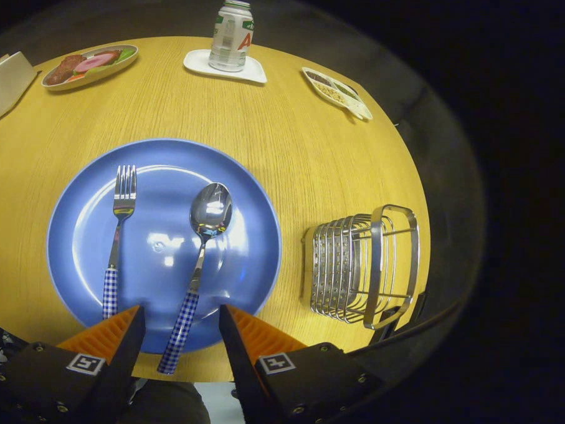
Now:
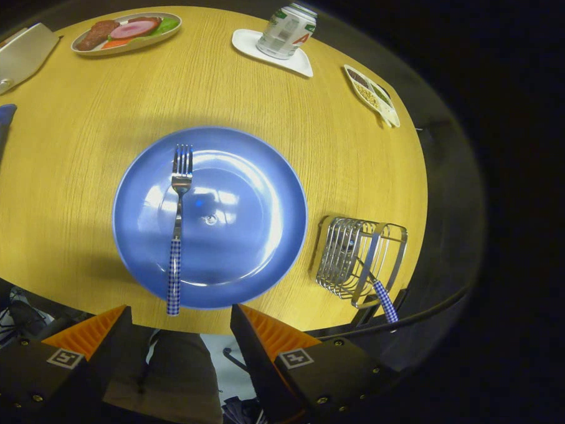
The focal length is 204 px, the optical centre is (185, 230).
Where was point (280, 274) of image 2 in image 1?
[258, 302]
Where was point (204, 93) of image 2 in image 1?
[151, 115]
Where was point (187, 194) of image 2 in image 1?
[131, 218]
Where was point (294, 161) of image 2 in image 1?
[255, 169]
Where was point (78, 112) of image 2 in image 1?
[39, 146]
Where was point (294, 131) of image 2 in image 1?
[251, 138]
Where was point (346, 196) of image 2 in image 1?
[329, 200]
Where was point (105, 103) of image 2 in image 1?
[61, 135]
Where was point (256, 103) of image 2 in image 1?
[205, 117]
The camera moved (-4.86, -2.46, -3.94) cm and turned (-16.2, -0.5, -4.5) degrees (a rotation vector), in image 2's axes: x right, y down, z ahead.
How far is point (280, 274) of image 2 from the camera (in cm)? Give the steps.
In image 1: (258, 302)
Lens distortion: too large to triangulate
Depth ≈ 20.4 cm
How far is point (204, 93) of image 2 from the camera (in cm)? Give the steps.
In image 1: (151, 115)
Lens distortion: too large to triangulate
Depth ≈ 19.9 cm
